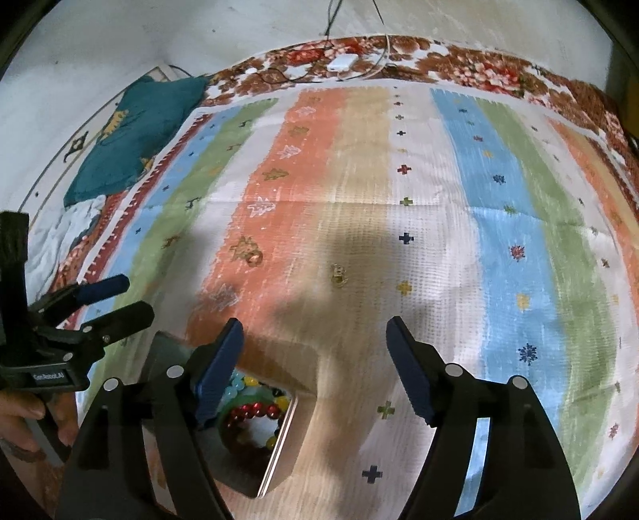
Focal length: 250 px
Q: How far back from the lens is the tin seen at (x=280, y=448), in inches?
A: 4.9 inches
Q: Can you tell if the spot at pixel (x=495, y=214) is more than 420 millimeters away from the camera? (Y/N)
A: N
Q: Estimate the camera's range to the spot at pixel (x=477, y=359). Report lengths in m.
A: 0.173 meters
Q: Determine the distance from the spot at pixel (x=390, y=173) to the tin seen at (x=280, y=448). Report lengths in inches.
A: 13.1 inches
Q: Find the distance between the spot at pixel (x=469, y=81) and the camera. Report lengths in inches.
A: 17.5 inches
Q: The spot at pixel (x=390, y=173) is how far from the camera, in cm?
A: 31.4 centimeters
